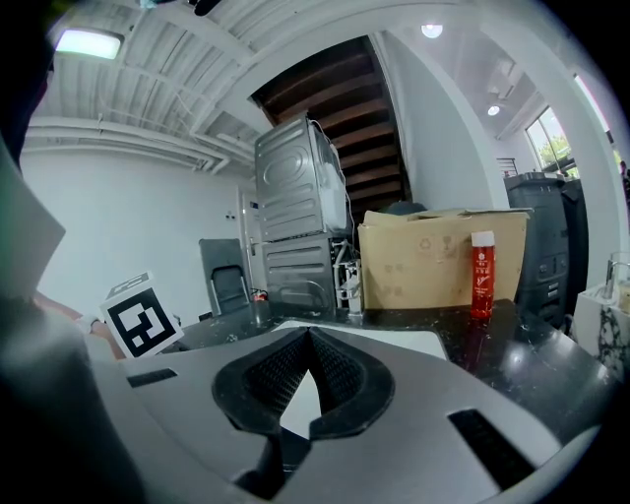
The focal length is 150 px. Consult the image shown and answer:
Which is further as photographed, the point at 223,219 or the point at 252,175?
the point at 252,175

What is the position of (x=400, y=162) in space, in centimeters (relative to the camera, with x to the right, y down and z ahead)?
(105.5, -108.6, 151.1)

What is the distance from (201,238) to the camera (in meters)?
1.735

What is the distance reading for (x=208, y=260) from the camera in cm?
166.1

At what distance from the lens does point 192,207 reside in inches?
64.81

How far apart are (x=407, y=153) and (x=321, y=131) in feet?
4.829

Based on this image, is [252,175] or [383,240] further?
[252,175]

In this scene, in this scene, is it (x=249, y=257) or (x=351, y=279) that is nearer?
(x=351, y=279)

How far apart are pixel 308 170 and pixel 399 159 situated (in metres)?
1.418

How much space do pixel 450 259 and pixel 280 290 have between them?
895mm

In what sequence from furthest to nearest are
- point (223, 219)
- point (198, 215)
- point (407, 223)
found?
point (223, 219) > point (198, 215) > point (407, 223)

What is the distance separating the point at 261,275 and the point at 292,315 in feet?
7.454

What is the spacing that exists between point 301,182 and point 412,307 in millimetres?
804

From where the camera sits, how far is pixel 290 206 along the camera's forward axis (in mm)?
859

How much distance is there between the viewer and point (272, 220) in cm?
93.2

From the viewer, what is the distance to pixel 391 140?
1.356 metres

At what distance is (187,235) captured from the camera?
1.569 m

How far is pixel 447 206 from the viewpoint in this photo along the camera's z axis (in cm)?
83.7

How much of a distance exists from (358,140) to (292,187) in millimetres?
1171

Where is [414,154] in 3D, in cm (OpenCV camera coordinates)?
(112.2, -108.5, 128.9)

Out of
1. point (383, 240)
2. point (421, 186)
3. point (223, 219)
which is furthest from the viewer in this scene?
point (223, 219)

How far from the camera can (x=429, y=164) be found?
981 millimetres

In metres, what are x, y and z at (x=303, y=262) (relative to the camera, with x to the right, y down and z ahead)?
(-0.058, 0.061, 0.843)
